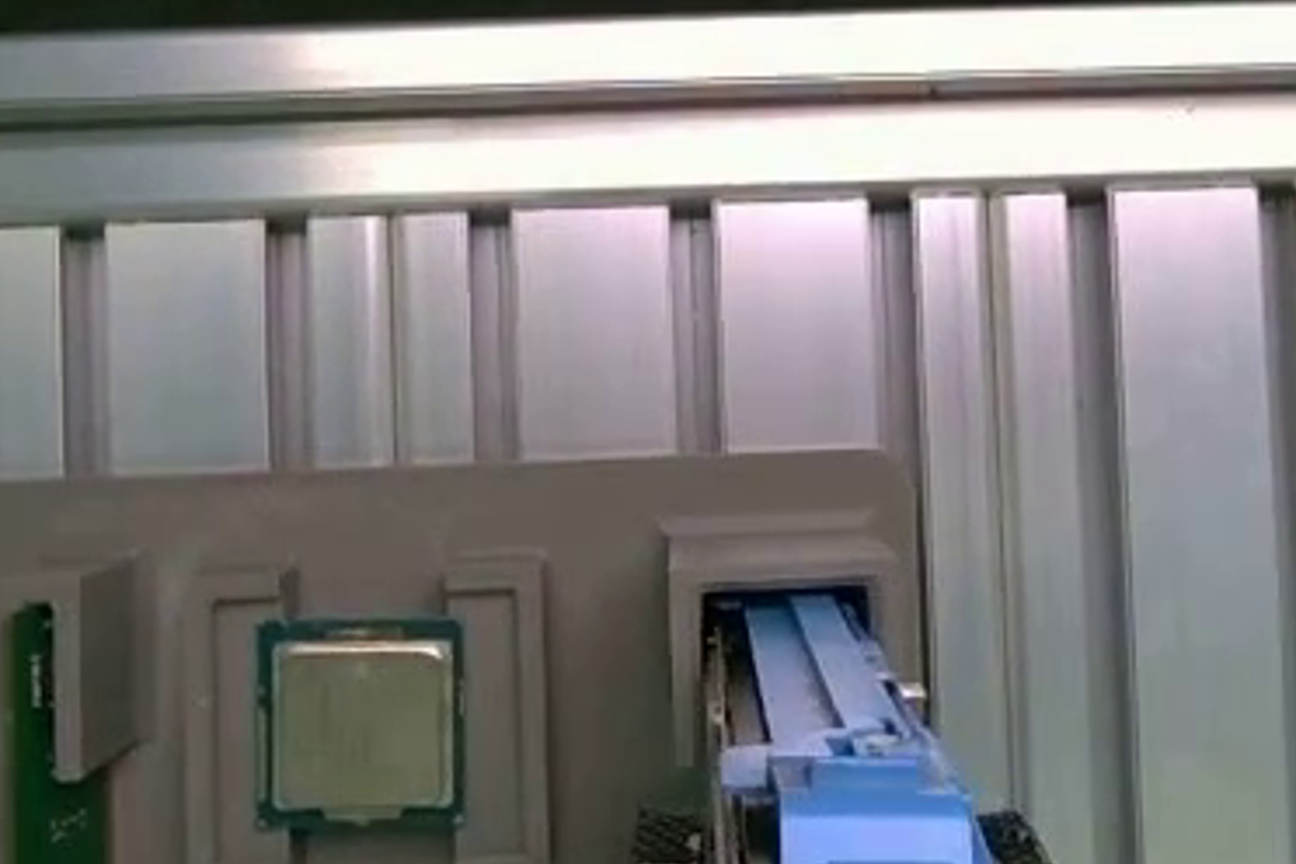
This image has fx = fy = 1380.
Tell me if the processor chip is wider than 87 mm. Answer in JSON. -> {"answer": false}
